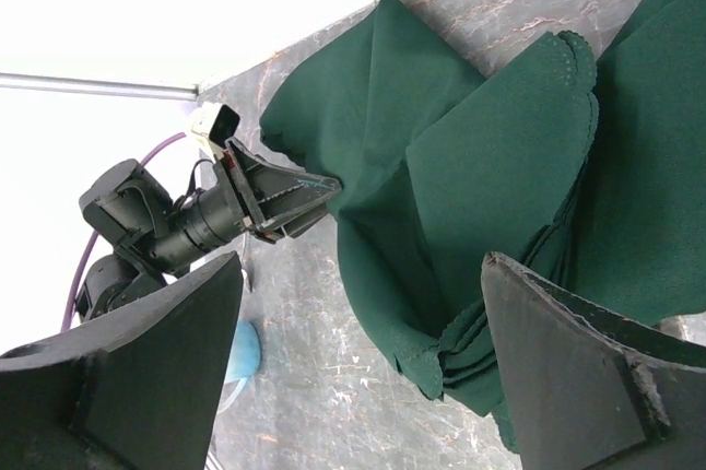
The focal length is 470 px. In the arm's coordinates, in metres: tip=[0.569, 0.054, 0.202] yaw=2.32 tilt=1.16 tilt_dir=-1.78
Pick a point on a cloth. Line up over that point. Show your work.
Cloth: at (652, 224)
Going straight down, the gripper lands at: (574, 237)
Gap right in the image: about 0.031 m
Gap up in the image: about 0.008 m
Image right, in the arm's axes = (cos(yaw), sin(yaw)) = (cos(2.32), sin(2.32)) = (-0.681, 0.732)
Image up, in the arm's axes = (-sin(yaw), cos(yaw)) = (-0.732, -0.681)
Move = gap right * image right + gap up * image up = 0.031 * (-0.681, 0.732) + 0.008 * (-0.732, -0.681) = (-0.027, 0.017) m
Target = tip + move = (0.569, 0.054) + (-0.027, 0.017) = (0.542, 0.071) m
Length of the move = sqrt((-0.027)^2 + 0.017^2) = 0.032 m
Lined up already (within 0.02 m)? 0.032 >= 0.02, so no
